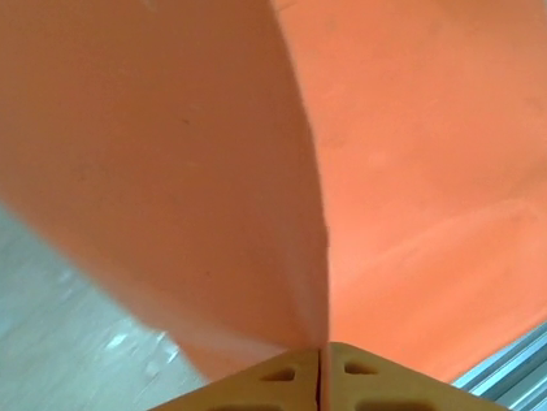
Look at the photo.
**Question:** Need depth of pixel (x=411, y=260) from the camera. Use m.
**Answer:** 0.181

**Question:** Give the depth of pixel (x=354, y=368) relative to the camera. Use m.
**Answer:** 0.082

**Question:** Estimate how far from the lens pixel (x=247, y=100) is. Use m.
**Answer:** 0.151

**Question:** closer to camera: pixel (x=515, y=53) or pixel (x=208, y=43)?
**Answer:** pixel (x=208, y=43)

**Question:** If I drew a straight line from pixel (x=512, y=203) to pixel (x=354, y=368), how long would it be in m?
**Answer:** 0.137

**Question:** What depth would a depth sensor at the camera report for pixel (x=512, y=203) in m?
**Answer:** 0.190

